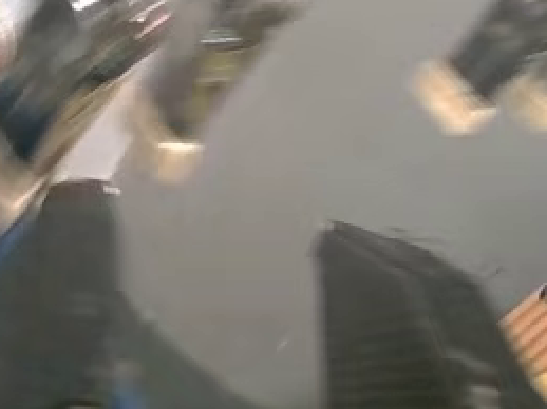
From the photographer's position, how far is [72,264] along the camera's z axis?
7.8 cm

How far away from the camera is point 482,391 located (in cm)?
7.4

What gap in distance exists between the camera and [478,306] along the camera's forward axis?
0.277 feet

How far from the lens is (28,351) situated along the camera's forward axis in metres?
0.068

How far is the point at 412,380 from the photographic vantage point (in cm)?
7.7

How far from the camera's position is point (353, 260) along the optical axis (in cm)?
9.5

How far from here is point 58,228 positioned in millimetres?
83

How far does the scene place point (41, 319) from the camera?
0.071 meters

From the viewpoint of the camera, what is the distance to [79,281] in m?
0.076
